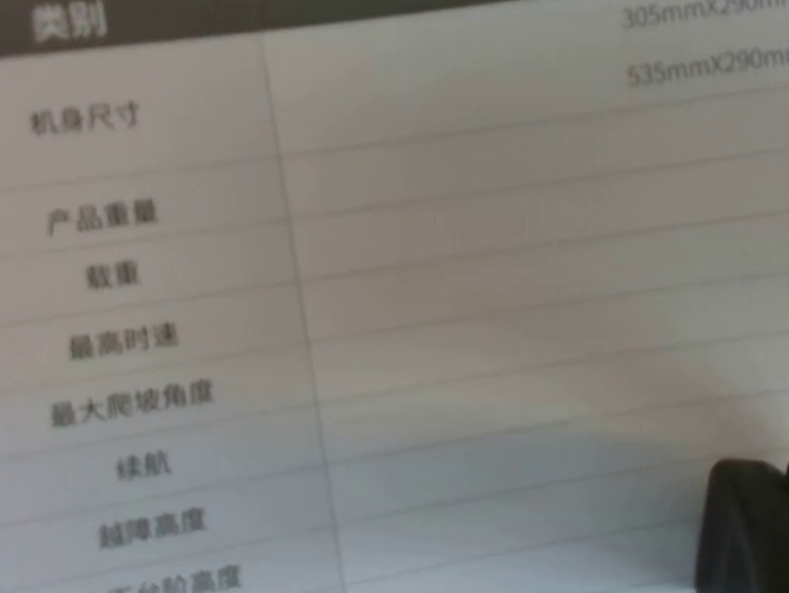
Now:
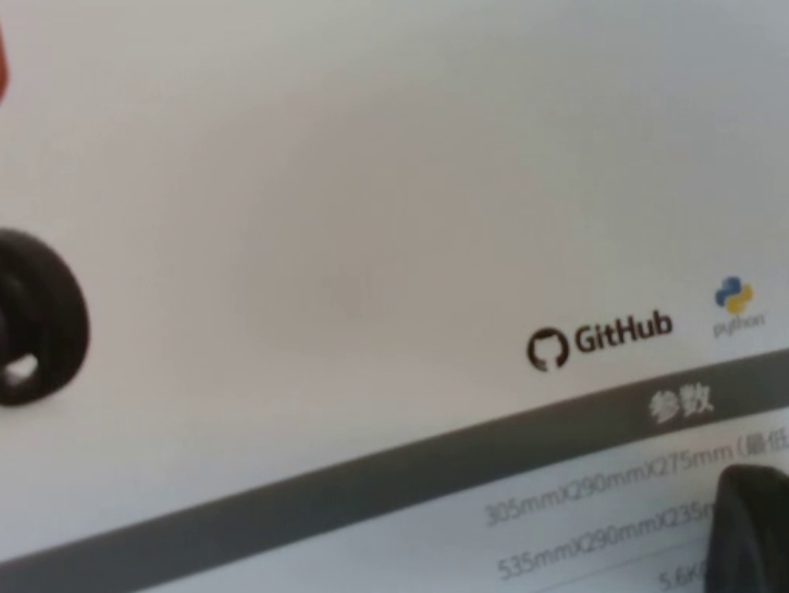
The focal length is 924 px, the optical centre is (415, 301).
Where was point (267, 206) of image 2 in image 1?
out of view
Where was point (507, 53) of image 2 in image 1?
out of view
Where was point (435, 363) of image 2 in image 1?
out of view
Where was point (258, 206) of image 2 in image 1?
out of view
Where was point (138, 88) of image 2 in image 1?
out of view
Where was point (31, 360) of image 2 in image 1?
out of view
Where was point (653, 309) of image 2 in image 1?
out of view
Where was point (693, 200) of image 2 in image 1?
out of view
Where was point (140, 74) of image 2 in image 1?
out of view
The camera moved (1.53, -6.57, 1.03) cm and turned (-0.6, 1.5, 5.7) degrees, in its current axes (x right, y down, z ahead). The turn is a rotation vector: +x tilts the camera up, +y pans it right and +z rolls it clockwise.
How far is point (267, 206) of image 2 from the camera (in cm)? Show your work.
Same point in image 1: out of view, so can't triangulate
Depth by eye: about 10.4 cm
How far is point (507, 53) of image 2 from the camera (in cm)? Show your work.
Same point in image 1: out of view, so can't triangulate
Depth by eye: about 10.8 cm
